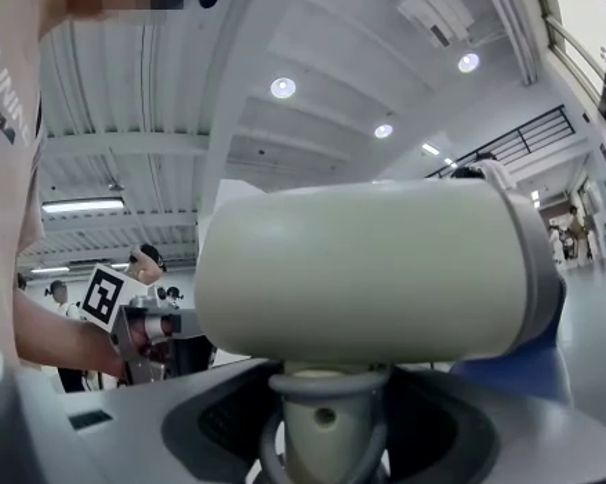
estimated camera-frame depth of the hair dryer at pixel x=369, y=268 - 0.05 m
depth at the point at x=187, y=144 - 1.98 m
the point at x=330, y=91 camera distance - 4.85 m
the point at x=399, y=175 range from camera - 6.67 m
